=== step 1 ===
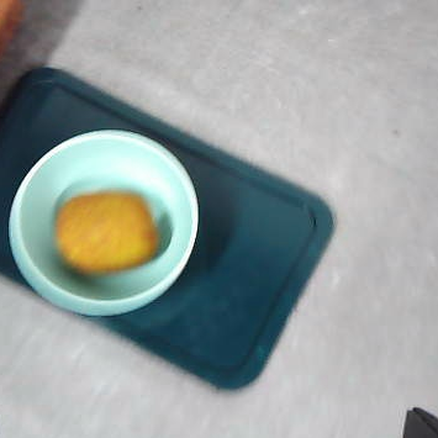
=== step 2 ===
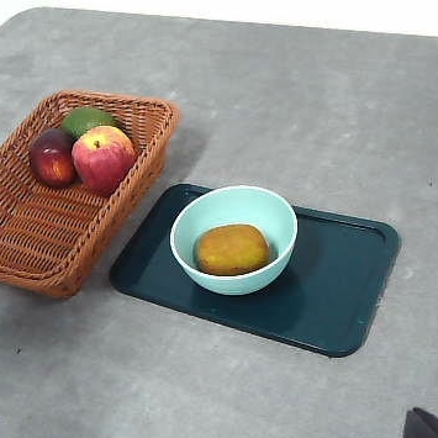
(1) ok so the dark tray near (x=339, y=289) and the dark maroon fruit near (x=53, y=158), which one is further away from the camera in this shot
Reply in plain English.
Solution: That's the dark maroon fruit.
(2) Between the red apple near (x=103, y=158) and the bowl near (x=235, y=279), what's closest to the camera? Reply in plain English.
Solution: The bowl is closer.
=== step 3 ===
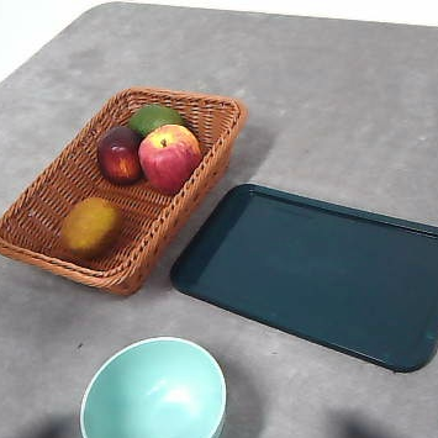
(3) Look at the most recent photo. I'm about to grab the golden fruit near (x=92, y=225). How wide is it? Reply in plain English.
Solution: Just about 6.1 cm.
